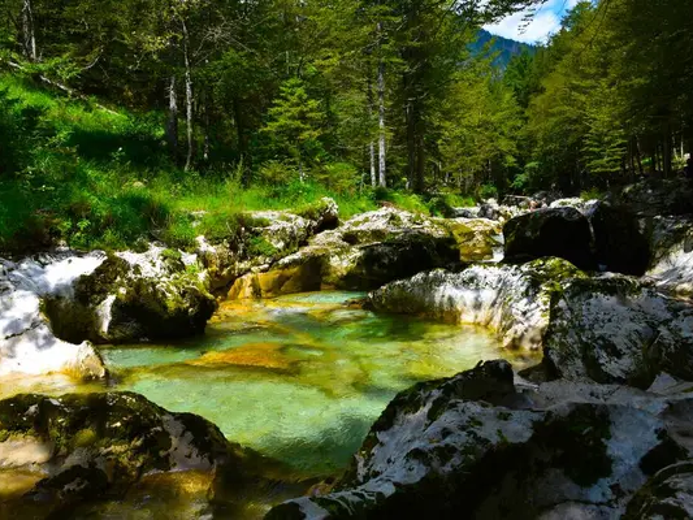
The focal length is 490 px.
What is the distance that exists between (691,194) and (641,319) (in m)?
10.3

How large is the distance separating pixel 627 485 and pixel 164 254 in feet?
26.0

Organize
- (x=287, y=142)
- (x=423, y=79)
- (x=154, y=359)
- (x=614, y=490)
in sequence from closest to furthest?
(x=614, y=490)
(x=154, y=359)
(x=287, y=142)
(x=423, y=79)

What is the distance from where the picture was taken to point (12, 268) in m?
6.67

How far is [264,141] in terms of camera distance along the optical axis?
66.5 ft

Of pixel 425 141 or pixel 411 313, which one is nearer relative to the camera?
pixel 411 313

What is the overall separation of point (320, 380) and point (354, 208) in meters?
13.0

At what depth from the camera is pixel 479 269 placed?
30.3 ft

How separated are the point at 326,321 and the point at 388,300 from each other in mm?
1497

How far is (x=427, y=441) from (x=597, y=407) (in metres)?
1.02

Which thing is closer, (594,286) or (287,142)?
(594,286)

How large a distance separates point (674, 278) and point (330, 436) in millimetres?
8655

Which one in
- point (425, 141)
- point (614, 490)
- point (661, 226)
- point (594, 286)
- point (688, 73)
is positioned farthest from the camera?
point (425, 141)

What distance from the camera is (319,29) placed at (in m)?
19.9

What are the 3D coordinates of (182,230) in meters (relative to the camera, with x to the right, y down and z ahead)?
(-3.45, -0.62, 10.24)

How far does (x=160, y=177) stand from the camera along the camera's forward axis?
536 inches

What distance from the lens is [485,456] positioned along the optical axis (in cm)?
234

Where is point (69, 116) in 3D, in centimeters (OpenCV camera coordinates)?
(-1011, -524, 1775)

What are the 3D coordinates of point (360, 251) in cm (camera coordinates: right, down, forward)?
(37, -22, 1273)

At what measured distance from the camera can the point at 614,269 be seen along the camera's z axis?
12.6 metres

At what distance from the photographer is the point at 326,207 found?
50.2ft

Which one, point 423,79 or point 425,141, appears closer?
point 423,79

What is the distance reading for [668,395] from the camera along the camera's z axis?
3290 millimetres
